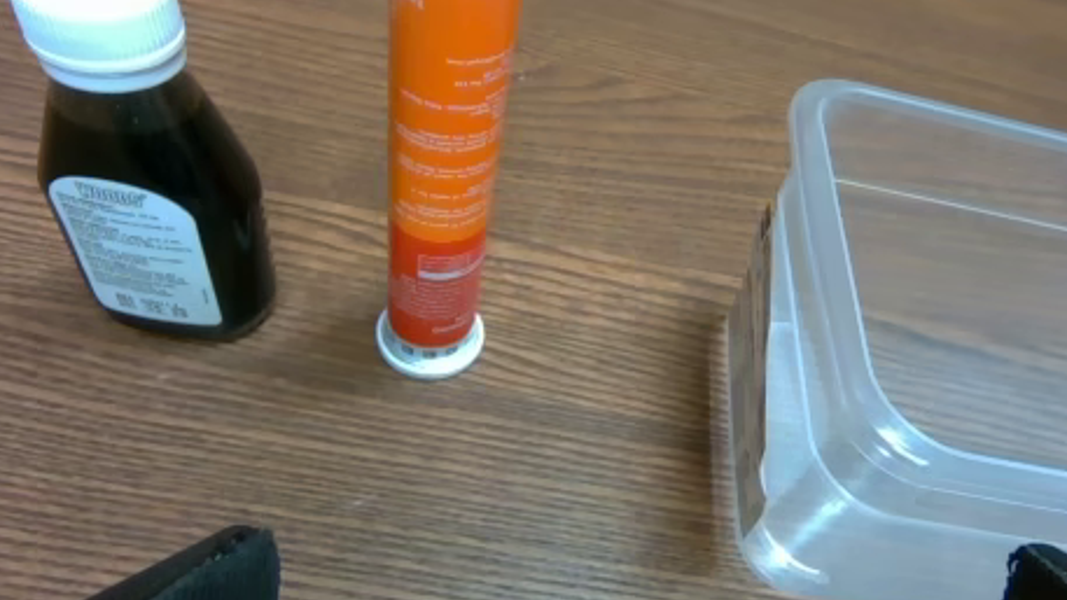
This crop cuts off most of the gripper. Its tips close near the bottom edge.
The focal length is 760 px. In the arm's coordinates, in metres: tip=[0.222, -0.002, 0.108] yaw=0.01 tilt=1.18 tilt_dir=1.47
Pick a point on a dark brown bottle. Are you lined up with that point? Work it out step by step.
Dark brown bottle: at (150, 183)
Spot straight below the gripper: below the picture
Error right in the picture ~ -0.108 m
Error up in the picture ~ 0.104 m
Picture right, in the arm's axes = (cos(yaw), sin(yaw)) = (cos(0.01), sin(0.01)) = (1.000, 0.010)
Picture up, in the arm's axes = (-sin(yaw), cos(yaw)) = (-0.010, 1.000)
Move = error right * picture right + error up * picture up = -0.108 * (1.000, 0.010) + 0.104 * (-0.010, 1.000) = (-0.109, 0.103) m
Target = tip + move = (0.222, -0.002) + (-0.109, 0.103) = (0.113, 0.101) m
Distance to move = sqrt((-0.109)**2 + 0.103**2) = 0.150 m
Lined up (within 0.02 m)? 0.150 >= 0.02, so no
